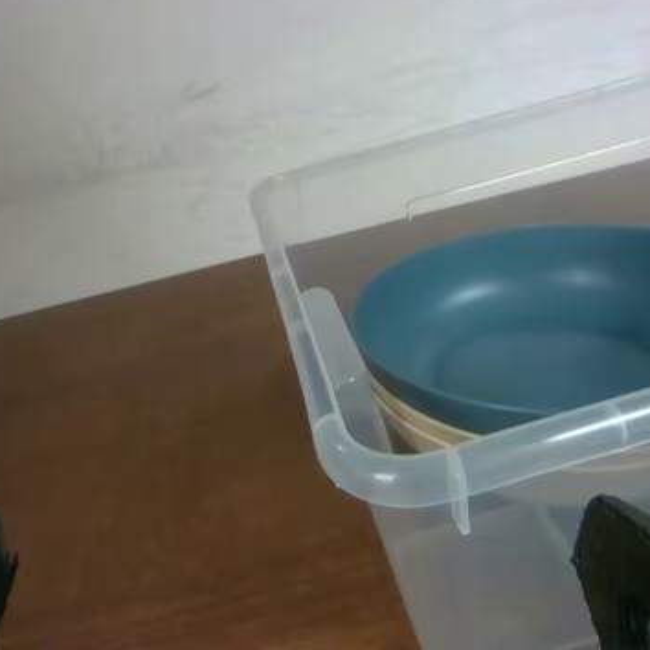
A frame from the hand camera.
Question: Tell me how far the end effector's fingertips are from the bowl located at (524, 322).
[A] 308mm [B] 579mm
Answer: [A]

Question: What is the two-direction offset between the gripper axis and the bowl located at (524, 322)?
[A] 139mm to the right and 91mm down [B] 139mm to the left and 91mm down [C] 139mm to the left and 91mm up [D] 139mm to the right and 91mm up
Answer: [A]

